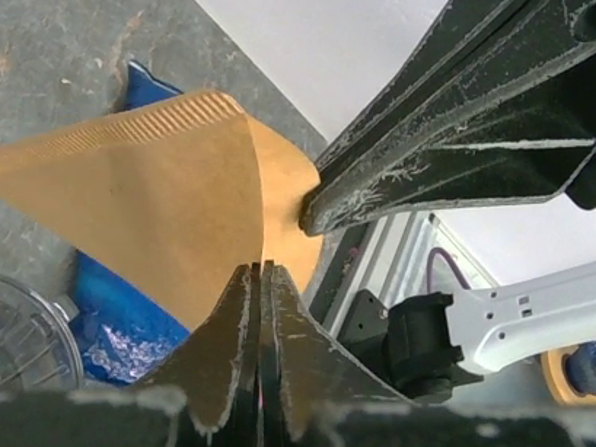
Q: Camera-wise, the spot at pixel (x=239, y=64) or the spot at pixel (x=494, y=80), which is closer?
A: spot at pixel (x=494, y=80)
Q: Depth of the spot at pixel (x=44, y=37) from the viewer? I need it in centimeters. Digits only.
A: 56.3
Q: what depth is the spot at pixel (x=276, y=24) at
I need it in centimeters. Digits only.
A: 77.0
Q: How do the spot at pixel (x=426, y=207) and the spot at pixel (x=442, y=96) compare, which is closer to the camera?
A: spot at pixel (x=442, y=96)
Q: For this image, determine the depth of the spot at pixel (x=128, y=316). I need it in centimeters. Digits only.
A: 46.0
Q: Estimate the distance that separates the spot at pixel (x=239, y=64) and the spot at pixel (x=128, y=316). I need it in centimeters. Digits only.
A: 38.0
